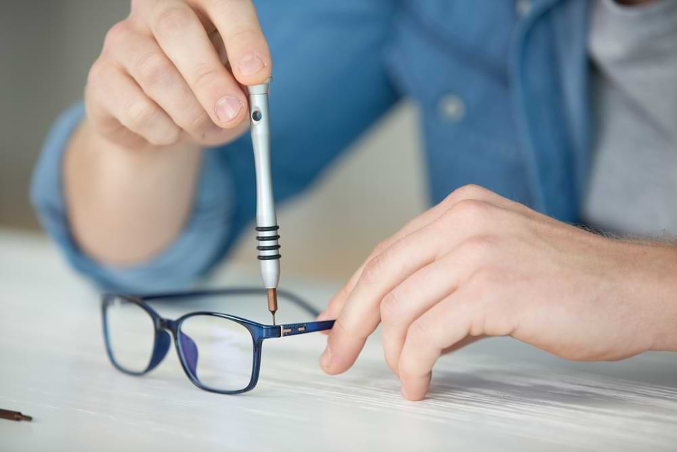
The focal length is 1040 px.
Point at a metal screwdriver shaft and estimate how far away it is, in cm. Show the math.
Pixel: (265, 190)
Edge pixels: (257, 85), (273, 322)
Span in the image = √((273 - 257)² + (322 - 85)²) = 238 px
Actual span ≈ 11.9 cm
Distance = focal length × actual span / span in the image = 1040 × 11.9 / 238 = 52.0 cm
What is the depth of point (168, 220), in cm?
78.7
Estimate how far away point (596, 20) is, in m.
0.73
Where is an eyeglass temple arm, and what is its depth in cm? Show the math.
Pixel: (304, 327)
Edge pixels: (278, 331), (333, 323)
Span in the image = √((333 - 278)² + (331 - 323)²) = 56 px
Actual span ≈ 2.7 cm
Distance = focal length × actual span / span in the image = 1040 × 2.7 / 56 = 50.1 cm
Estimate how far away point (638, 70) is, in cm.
71.1
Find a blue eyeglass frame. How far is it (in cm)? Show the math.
Pixel: (188, 342)
Edge pixels: (105, 332), (332, 326)
Span in the image = √((332 - 105)² + (332 - 326)²) = 227 px
Actual span ≈ 12.0 cm
Distance = focal length × actual span / span in the image = 1040 × 12.0 / 227 = 55.0 cm
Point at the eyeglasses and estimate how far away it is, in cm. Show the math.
Pixel: (195, 338)
Edge pixels: (103, 334), (329, 328)
Span in the image = √((329 - 103)² + (334 - 328)²) = 226 px
Actual span ≈ 12.7 cm
Distance = focal length × actual span / span in the image = 1040 × 12.7 / 226 = 58.4 cm
